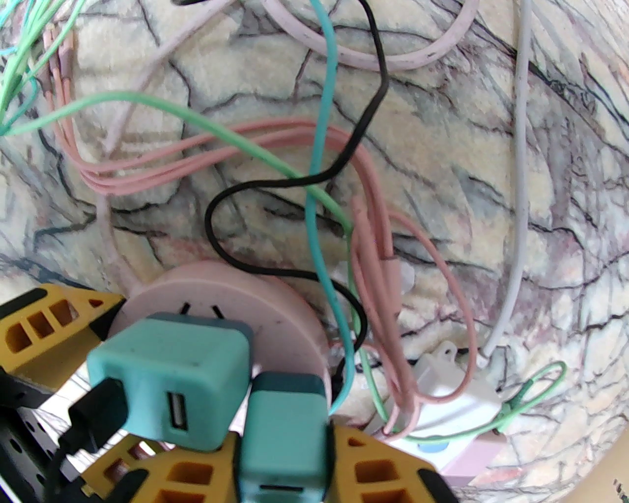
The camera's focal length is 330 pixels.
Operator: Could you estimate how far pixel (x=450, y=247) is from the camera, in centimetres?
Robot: 13.4 cm
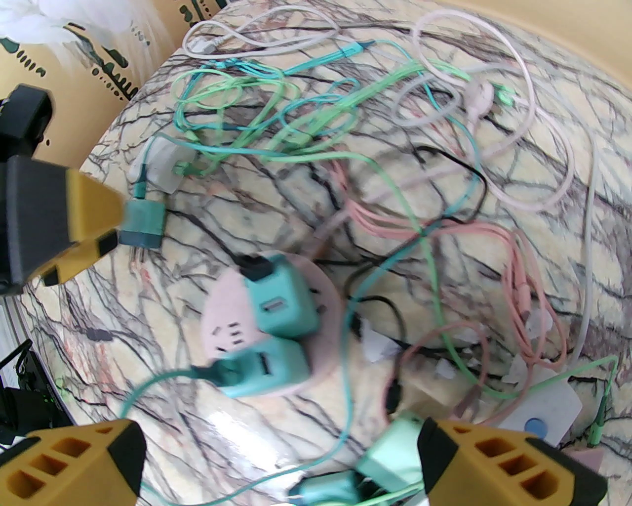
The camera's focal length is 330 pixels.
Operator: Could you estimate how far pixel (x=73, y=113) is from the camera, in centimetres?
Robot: 43.9 cm
